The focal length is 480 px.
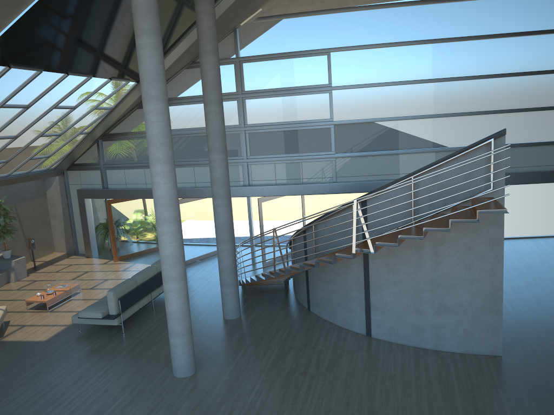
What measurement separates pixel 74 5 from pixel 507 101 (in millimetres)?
10204

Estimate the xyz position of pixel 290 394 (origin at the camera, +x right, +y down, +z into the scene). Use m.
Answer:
(0.20, 2.76, 7.08)

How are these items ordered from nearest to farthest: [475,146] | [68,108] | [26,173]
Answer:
[475,146], [68,108], [26,173]

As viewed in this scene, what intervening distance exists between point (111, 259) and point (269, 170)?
242 inches

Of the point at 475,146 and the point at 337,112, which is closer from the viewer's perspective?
the point at 475,146

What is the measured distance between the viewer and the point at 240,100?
13.1m

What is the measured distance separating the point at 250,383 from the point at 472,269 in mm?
3932

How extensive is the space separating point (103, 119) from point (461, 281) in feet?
34.0

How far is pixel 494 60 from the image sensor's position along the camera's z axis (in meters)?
12.1

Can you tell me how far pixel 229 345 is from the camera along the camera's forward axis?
8.81 metres

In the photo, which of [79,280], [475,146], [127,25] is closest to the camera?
[475,146]

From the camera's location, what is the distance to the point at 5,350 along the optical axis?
9221 mm

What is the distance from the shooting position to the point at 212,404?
6952mm

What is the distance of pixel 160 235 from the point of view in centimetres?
739

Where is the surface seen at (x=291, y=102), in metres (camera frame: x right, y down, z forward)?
(0.40, -2.82, 12.88)

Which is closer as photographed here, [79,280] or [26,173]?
[79,280]

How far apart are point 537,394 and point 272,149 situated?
340 inches

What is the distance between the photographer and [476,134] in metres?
12.5

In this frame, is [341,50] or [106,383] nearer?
[106,383]

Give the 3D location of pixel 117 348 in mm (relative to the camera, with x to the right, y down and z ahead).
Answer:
(-2984, 2639, 8985)

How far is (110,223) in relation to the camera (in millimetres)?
14823

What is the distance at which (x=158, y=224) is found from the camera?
24.2 ft

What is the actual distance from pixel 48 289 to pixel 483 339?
999cm
